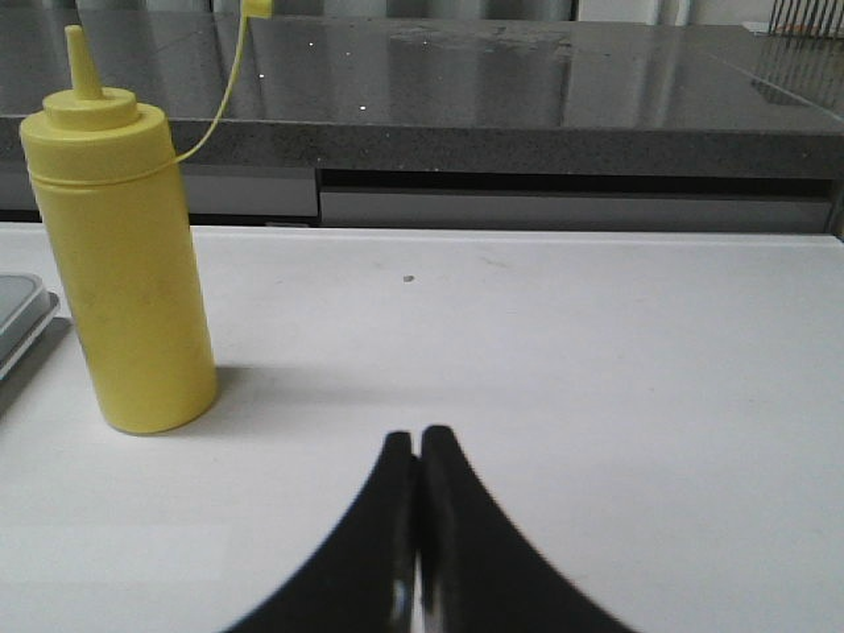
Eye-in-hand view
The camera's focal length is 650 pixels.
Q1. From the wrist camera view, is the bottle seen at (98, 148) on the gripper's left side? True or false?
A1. true

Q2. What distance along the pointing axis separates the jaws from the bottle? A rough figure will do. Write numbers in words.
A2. eighteen centimetres

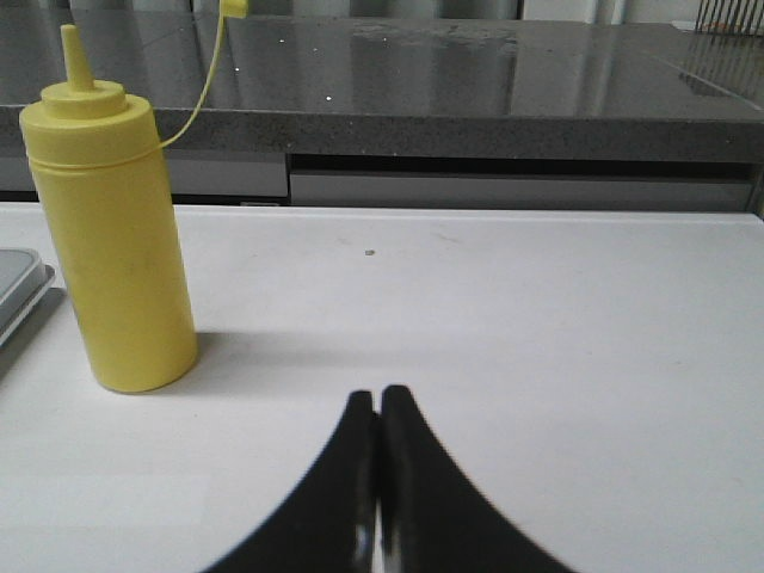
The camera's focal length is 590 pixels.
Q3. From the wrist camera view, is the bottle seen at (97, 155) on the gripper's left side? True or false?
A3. true

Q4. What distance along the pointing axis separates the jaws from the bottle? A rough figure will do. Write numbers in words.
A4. eighteen centimetres

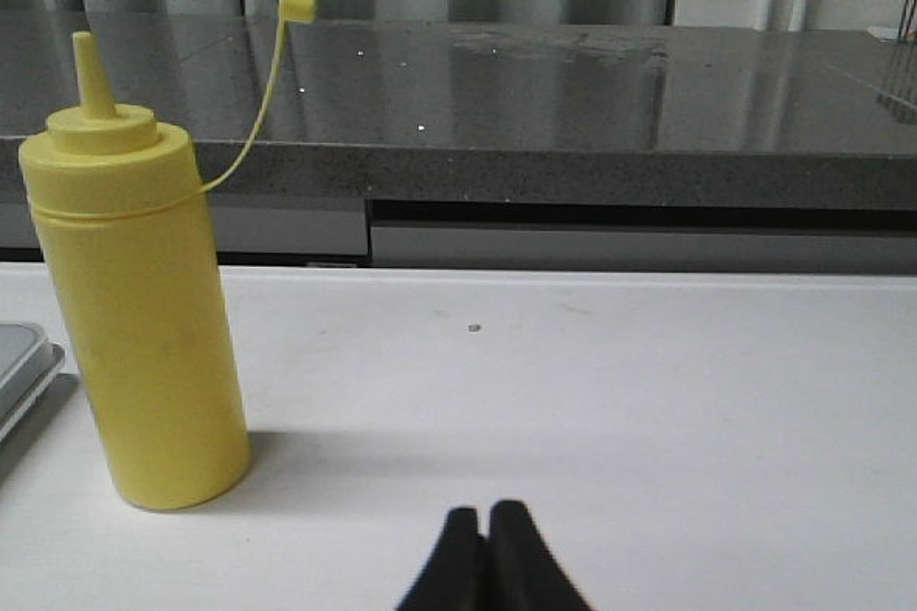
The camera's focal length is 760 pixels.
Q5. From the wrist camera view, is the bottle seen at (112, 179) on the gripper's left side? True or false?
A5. true

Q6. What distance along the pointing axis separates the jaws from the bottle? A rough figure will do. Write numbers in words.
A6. eighteen centimetres

